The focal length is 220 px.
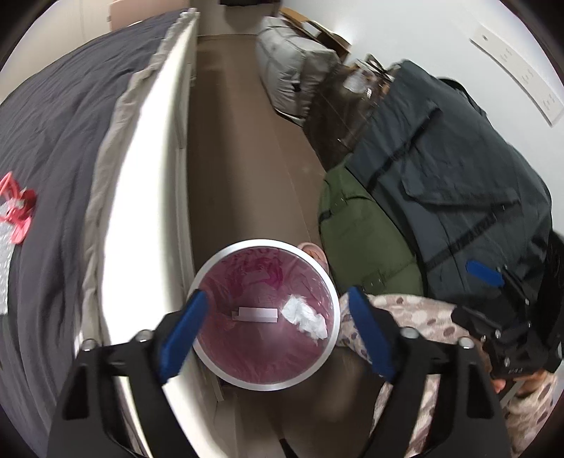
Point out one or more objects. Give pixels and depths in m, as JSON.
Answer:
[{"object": "flat paper strip", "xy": [256, 314], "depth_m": 0.527}, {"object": "pink-lined waste bin", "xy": [212, 366], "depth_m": 0.278}]

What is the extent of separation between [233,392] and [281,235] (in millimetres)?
482

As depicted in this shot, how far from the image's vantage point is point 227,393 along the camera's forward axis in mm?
381

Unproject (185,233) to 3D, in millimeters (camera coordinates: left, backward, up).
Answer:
(207, -448, 6)

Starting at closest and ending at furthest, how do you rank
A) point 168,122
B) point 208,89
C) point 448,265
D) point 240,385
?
1. point 168,122
2. point 240,385
3. point 448,265
4. point 208,89

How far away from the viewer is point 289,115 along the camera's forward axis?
0.887 metres

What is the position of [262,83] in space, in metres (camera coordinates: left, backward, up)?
(0.097, -1.035, 0.893)

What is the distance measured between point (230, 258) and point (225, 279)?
0.233ft

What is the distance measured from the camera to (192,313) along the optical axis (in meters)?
0.090

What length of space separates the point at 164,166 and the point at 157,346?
0.175m

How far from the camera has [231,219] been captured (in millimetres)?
679

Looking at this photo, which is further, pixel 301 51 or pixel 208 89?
pixel 208 89

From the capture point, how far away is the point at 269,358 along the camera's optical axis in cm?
39.9

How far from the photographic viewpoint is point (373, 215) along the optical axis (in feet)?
1.553

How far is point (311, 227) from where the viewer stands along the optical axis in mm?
730

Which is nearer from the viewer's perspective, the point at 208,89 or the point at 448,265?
the point at 448,265

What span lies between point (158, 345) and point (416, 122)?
1.641 feet

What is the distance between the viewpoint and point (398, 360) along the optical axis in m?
0.060
